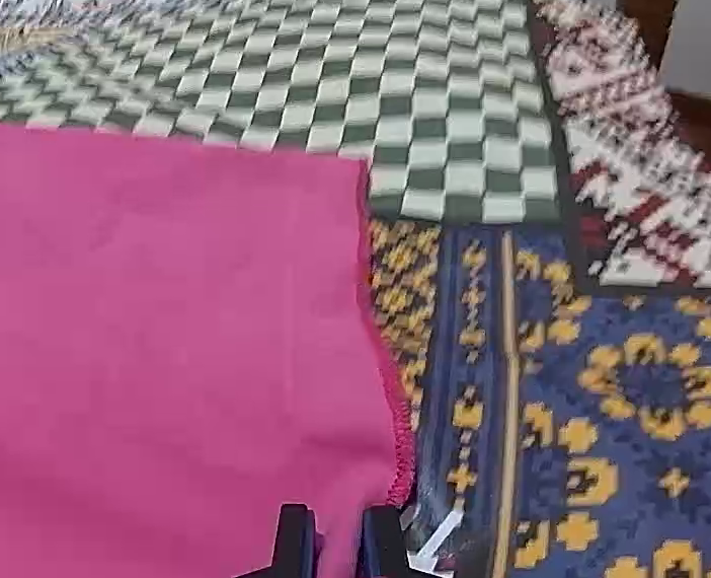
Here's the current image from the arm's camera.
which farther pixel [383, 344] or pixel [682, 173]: pixel [682, 173]
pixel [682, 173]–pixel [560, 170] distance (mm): 56
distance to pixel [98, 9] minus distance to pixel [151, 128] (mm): 122
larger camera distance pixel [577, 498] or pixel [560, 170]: pixel [560, 170]
